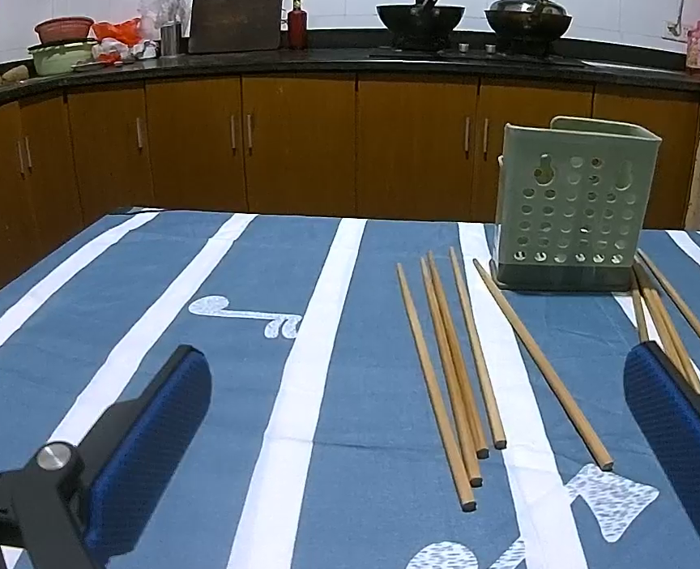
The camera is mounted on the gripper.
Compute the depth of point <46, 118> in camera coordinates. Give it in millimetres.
I'd estimate 1517 millimetres.
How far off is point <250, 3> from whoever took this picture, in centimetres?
Maybe 183.8 centimetres.
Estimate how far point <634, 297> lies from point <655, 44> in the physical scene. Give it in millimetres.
About 1980 millimetres, straight-line.
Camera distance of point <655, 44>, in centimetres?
Its depth is about 168.6 centimetres.
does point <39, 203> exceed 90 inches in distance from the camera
No.
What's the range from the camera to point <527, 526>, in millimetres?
About 210 millimetres.
